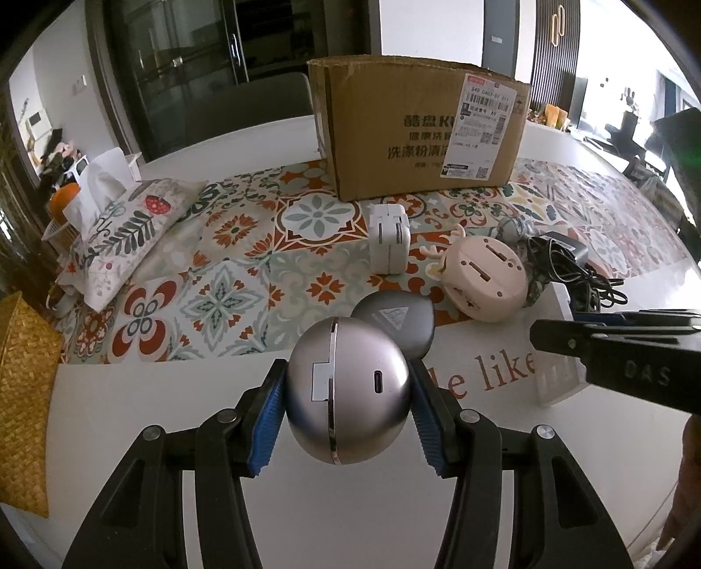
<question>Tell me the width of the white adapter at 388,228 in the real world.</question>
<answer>~30 mm</answer>
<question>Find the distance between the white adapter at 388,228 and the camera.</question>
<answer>~187 mm</answer>
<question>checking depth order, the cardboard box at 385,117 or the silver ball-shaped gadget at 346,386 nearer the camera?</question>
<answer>The silver ball-shaped gadget</answer>
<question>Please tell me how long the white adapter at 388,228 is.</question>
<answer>~56 mm</answer>
